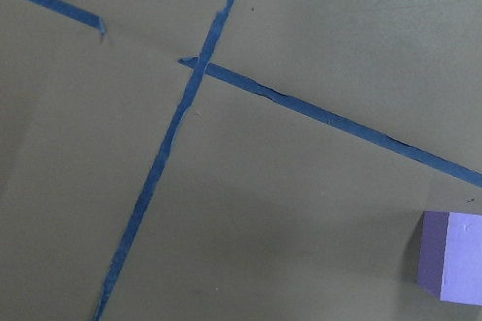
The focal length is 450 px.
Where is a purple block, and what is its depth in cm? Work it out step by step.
Location: (476, 257)
Edge pixels: (471, 304), (481, 216)
Size in pixels = √((481 − 471)² + (304 − 216)²) = 89 px
True size ≈ 5.9 cm
Distance = focal length × true size / size in pixels = 450 × 5.9 / 89 = 29.8 cm
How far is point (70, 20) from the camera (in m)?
0.359
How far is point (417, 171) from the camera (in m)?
0.356
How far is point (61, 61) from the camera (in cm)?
35.9
